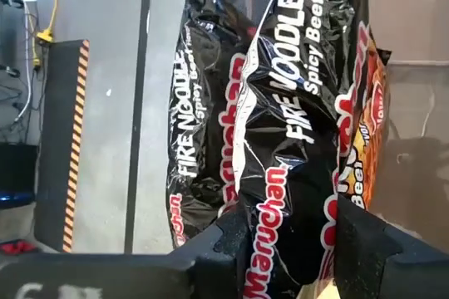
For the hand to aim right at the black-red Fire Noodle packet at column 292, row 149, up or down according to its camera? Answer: In the picture, up.
